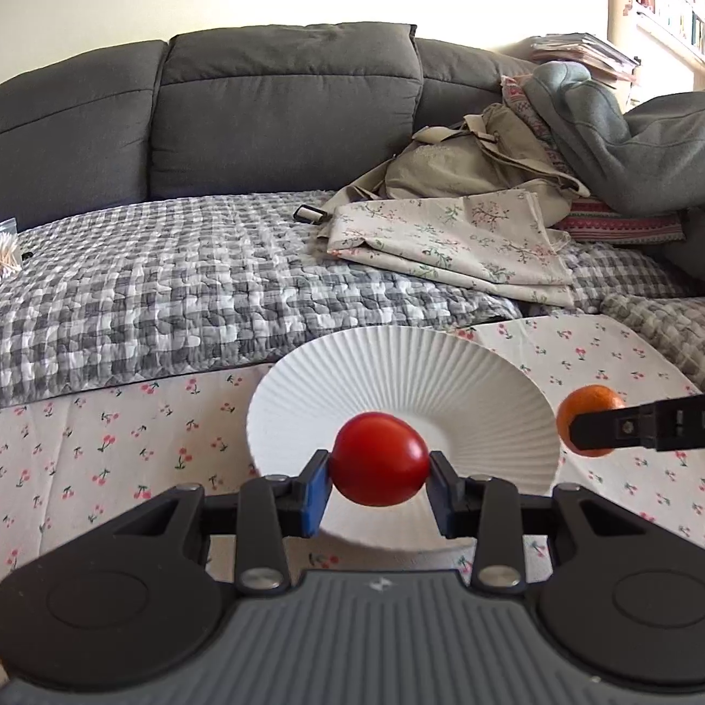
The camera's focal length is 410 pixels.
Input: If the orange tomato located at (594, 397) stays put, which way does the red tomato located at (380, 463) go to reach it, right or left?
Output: Right.
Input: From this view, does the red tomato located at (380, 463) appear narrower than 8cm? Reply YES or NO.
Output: YES.
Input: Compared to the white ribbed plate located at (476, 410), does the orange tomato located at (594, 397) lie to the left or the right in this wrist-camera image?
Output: Right.
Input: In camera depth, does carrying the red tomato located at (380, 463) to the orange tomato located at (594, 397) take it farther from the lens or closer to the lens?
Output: Farther.
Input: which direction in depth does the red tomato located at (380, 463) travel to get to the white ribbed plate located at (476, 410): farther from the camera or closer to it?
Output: Farther.
